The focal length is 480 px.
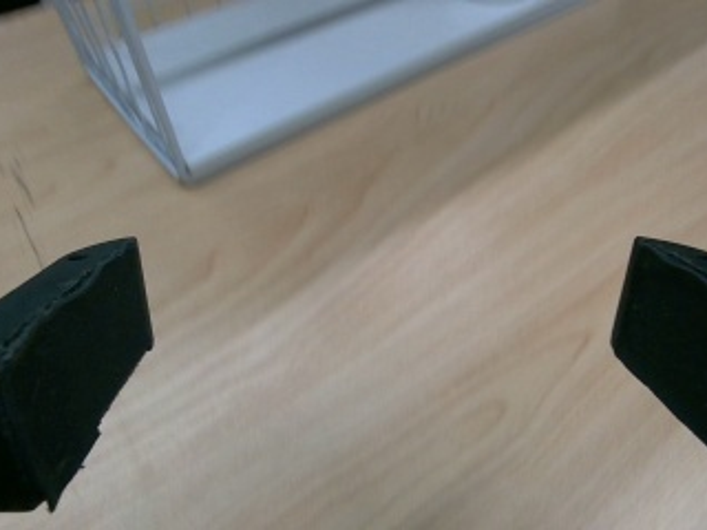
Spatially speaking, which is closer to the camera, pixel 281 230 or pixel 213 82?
pixel 281 230

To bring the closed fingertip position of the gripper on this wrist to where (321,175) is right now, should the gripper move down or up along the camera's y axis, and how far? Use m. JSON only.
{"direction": "up", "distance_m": 0.050}

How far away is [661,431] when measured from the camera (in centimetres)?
17.1

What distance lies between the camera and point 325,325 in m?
0.202

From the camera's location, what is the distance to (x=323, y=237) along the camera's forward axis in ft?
0.756

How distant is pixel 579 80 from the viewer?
12.32 inches

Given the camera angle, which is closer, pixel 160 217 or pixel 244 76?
pixel 160 217

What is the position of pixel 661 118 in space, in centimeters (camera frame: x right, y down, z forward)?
(18.4, -8.8, 28.7)

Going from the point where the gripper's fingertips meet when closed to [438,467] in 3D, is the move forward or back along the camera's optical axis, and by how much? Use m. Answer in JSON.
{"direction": "forward", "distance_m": 0.056}

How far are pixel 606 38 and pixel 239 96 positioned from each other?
0.881ft

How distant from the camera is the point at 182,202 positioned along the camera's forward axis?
0.245m

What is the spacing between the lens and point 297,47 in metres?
0.312

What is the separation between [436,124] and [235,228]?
0.135 m

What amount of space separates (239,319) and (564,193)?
0.570 ft

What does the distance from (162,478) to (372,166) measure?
6.97 inches

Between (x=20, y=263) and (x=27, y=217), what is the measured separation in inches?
1.31

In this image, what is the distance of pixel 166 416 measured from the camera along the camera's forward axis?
179 mm

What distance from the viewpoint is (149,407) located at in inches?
7.12

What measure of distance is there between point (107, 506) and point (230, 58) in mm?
258

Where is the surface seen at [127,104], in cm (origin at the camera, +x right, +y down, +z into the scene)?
(-13.3, -9.4, 27.9)

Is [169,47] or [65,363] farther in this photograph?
[169,47]

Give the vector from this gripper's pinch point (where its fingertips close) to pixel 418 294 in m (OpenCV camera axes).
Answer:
(0.020, 0.011, 0.100)

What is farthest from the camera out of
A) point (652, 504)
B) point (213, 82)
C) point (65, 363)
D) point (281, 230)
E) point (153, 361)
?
point (213, 82)

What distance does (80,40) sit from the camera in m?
0.300

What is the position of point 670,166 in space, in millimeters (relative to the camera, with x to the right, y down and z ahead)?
(171, -53, 260)

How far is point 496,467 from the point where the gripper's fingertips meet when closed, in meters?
0.097

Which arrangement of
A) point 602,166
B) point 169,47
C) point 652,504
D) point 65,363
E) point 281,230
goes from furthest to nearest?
point 169,47, point 602,166, point 281,230, point 652,504, point 65,363
